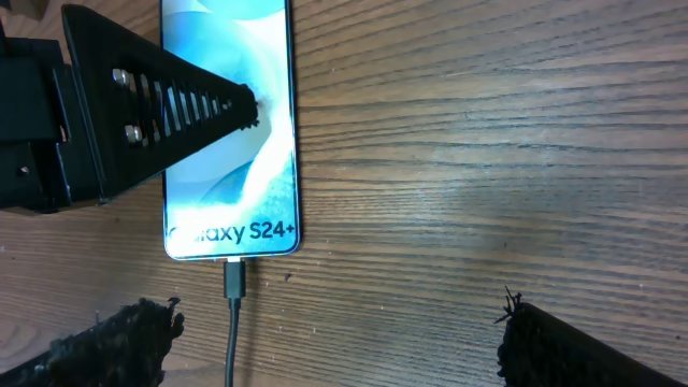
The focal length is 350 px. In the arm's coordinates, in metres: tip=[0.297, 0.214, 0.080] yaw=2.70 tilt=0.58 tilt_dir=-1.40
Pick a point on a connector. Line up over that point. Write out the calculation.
Connector: pixel (234, 281)
Going straight down, the gripper lands at: (404, 265)
Error right in the image ≈ -0.098 m
Error up in the image ≈ -0.014 m
Image right, in the arm's axes = (cos(yaw), sin(yaw)) = (cos(2.70), sin(2.70)) = (-0.904, 0.427)
Image up, in the arm's axes = (-sin(yaw), cos(yaw)) = (-0.427, -0.904)
Move = error right · image right + error up · image up = -0.098 · (-0.904, 0.427) + (-0.014) · (-0.427, -0.904) = (0.095, -0.029) m
Target = tip + move = (0.297, 0.214) + (0.095, -0.029) = (0.392, 0.185) m
Length of the move = √(0.095² + (-0.029)²) = 0.099 m
Lined up before the move (within 0.02 m)? 0.099 ≥ 0.02, so no
